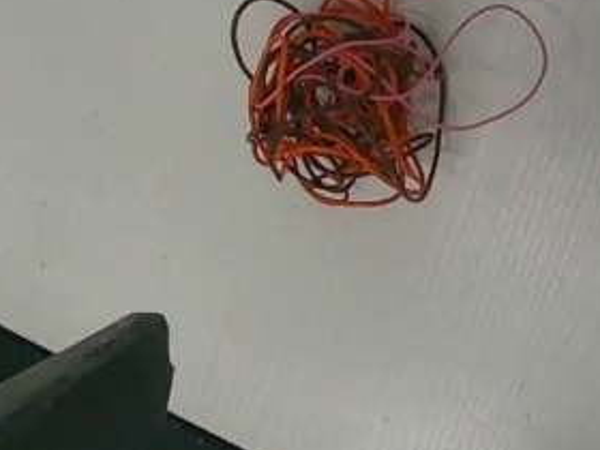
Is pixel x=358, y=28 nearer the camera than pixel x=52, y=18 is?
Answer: yes
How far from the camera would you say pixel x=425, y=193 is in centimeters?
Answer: 33.3
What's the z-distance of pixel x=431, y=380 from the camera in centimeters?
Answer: 36.0
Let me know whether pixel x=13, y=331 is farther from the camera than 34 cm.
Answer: yes
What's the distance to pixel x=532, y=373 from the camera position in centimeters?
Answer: 34.0
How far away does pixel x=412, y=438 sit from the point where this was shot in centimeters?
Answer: 37.3
